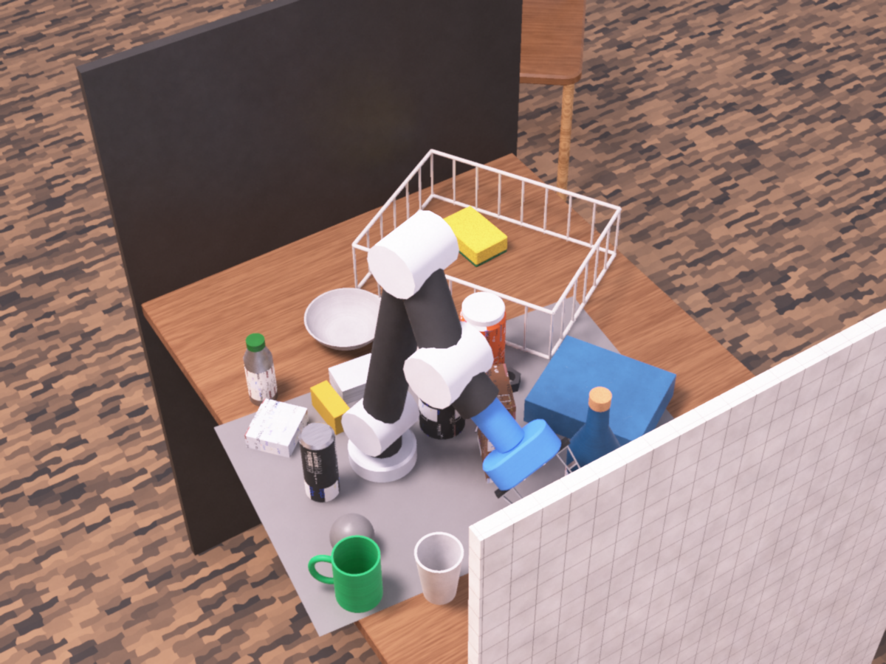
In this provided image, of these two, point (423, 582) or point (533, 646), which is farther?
point (423, 582)

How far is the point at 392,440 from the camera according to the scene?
205.0 cm

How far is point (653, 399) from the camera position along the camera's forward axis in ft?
7.05

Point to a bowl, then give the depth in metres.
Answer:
(343,318), 2.352 metres

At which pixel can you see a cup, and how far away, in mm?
(435,560), 1950 mm

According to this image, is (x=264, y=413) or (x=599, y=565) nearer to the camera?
(x=599, y=565)

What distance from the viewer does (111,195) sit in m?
2.21

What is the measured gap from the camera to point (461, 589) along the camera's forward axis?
196.4 centimetres

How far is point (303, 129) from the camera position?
7.696ft

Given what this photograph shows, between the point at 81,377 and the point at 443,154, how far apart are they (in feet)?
4.13

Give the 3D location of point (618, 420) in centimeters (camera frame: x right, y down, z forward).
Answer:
(27.4, 13.8, 211.9)

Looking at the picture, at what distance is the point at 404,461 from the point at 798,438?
0.69m

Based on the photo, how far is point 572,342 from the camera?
7.343ft

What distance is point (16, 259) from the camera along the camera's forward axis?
359.0 cm

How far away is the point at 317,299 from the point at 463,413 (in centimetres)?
61.8

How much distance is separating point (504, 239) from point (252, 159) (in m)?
0.47

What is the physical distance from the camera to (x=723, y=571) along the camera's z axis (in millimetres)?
1715

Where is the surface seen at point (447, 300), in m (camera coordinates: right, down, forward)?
(0.005, -0.041, 1.757)

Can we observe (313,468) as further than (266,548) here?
No
